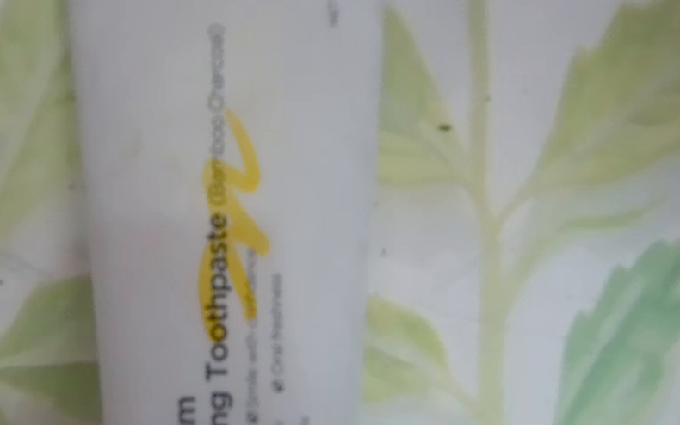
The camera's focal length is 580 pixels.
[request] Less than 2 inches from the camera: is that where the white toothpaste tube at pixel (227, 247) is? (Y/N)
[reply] N
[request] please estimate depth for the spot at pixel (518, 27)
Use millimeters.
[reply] Around 104 millimeters
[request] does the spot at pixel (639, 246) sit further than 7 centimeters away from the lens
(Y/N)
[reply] Y
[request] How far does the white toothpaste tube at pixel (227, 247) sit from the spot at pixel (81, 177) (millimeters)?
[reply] Around 25 millimeters
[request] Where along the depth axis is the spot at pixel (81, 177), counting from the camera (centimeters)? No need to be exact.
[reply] Around 8 centimeters
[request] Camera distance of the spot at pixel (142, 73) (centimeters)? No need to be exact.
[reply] Around 8 centimeters
